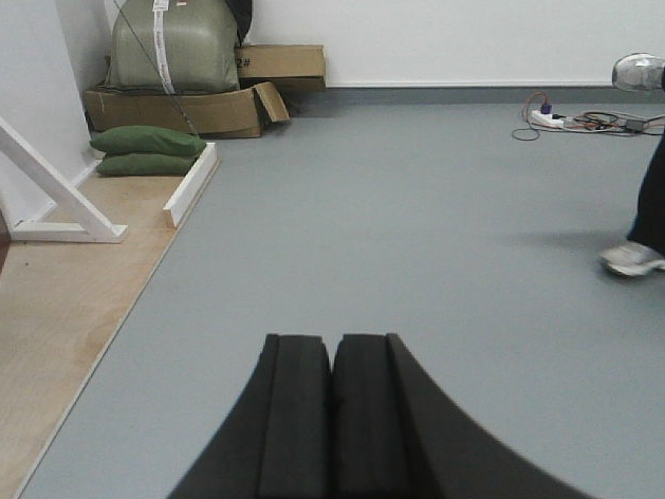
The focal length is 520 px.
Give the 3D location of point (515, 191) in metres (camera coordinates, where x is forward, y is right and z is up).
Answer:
(2.163, 0.753, 0.238)

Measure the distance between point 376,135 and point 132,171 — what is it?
47.85 inches

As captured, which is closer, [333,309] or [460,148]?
[333,309]

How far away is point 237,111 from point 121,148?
62.6cm

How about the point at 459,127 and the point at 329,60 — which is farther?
the point at 329,60

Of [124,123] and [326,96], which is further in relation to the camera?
[326,96]

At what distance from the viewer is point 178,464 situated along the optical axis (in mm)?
1134

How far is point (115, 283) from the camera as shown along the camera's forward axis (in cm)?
166.2

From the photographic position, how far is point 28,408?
1.253 metres

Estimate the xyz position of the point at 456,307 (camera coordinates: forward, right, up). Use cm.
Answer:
(155.4, 36.4, -16.9)

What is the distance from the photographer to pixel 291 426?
0.113 m

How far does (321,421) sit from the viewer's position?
11.6 centimetres

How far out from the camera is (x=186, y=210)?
80.94 inches

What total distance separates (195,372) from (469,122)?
2.137 meters

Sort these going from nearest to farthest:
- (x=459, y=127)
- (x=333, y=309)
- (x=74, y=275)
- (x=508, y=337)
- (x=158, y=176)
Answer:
(x=508, y=337) → (x=333, y=309) → (x=74, y=275) → (x=158, y=176) → (x=459, y=127)

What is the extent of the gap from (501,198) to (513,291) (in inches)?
24.52

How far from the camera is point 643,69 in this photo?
141.9cm

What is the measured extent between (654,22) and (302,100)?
199.9cm

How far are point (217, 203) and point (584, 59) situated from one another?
2264 mm

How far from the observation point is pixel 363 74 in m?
3.109

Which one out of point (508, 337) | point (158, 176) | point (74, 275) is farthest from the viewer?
point (158, 176)

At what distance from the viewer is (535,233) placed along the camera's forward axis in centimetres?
189.1

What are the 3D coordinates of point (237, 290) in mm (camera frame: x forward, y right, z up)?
(1641, -296, -127)
